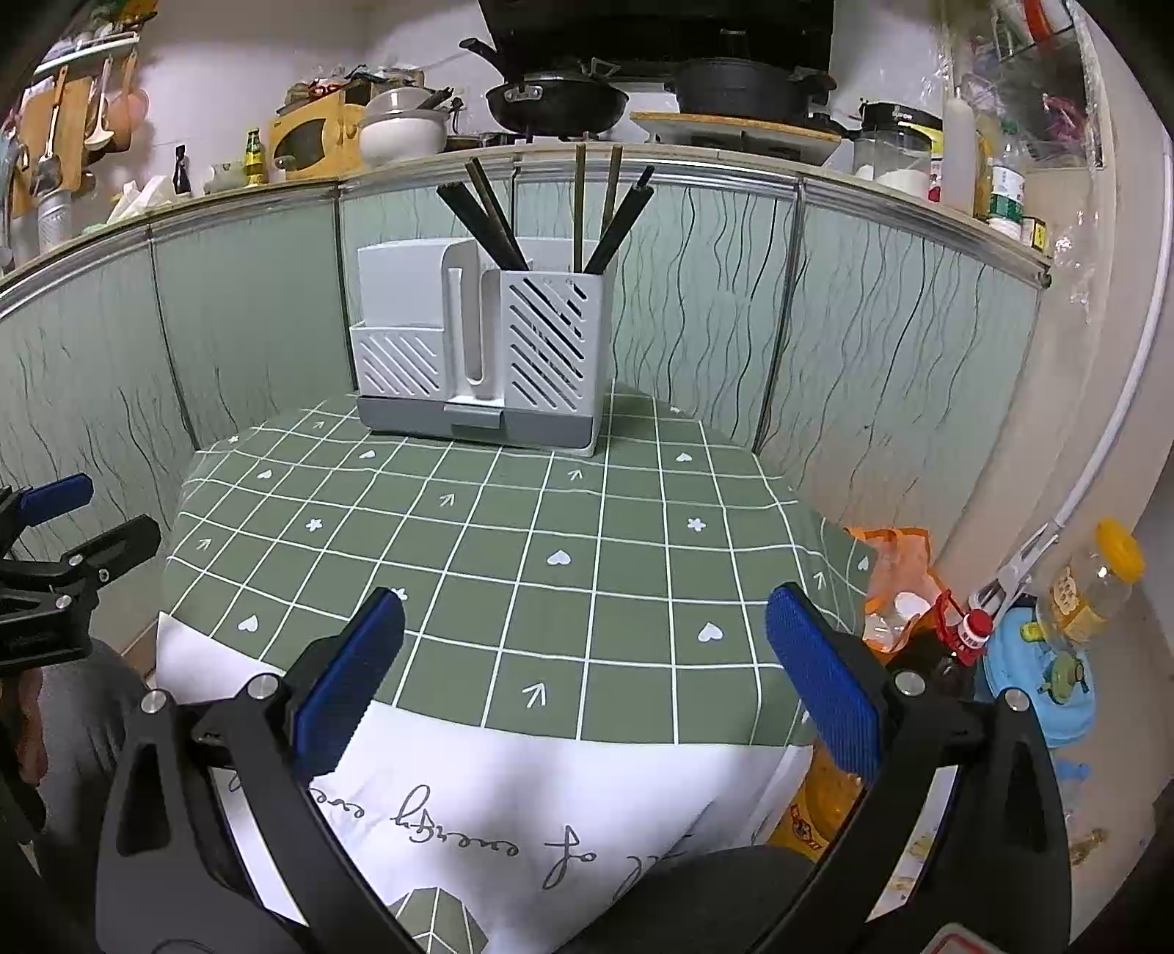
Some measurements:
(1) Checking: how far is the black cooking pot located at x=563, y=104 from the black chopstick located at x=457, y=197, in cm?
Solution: 70.4
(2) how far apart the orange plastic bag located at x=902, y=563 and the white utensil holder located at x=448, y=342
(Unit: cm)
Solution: 70.3
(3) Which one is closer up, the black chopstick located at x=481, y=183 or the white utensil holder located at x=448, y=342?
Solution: black chopstick
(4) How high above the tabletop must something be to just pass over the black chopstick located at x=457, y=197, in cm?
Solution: 22.7
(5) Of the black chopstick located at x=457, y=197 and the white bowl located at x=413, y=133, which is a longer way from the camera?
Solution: white bowl
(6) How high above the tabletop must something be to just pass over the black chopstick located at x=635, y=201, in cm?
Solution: 22.5
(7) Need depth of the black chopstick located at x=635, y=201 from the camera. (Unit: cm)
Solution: 25.5
